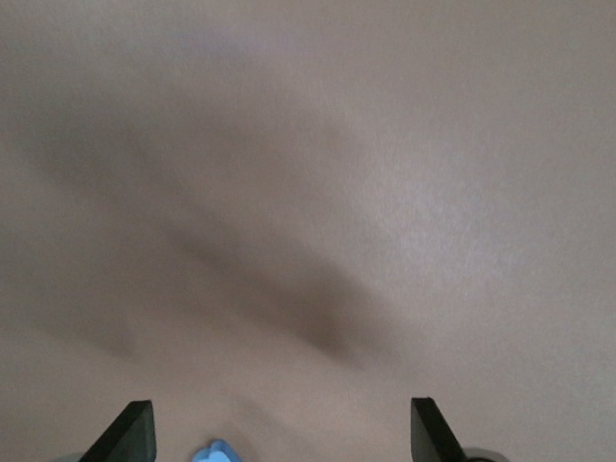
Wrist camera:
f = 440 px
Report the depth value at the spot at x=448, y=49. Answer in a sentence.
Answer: Its depth is about 17.8 cm.
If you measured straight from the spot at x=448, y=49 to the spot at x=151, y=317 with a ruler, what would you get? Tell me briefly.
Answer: Approximately 17.0 cm.
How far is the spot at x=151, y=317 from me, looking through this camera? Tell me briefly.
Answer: Estimated at 19.3 cm.
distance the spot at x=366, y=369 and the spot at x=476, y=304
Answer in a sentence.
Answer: The distance is about 5.8 cm.
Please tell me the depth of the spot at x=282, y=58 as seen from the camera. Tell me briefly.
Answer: Around 17.7 cm.
